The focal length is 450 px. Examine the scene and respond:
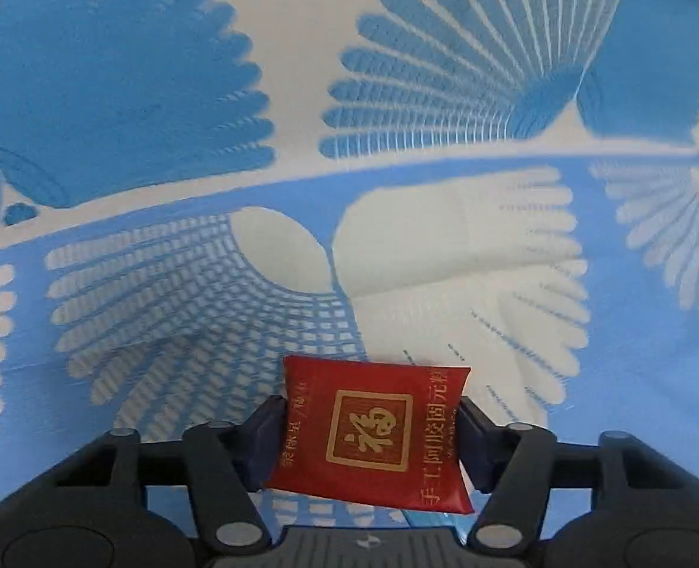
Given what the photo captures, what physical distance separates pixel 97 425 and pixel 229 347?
7.0 centimetres

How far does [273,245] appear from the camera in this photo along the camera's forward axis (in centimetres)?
19.6

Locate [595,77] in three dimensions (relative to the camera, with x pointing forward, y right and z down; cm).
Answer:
(19.8, 13.4, -11.6)

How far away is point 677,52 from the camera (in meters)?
0.185

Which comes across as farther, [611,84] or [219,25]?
[611,84]

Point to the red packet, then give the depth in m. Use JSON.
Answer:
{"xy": [369, 439], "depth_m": 0.134}

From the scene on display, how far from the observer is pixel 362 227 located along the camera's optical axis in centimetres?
20.2

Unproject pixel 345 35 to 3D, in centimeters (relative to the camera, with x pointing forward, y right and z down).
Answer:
(16.0, -0.3, -10.1)

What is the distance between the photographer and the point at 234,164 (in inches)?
7.78

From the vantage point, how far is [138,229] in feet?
0.631

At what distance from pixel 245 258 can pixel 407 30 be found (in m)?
0.122

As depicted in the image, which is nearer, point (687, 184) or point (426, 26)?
point (426, 26)

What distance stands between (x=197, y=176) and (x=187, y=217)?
2.0cm

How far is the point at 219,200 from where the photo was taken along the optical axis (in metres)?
0.200

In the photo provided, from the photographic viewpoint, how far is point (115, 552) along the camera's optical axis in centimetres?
5.1

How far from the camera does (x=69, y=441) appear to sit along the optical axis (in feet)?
0.516

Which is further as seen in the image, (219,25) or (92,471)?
(219,25)
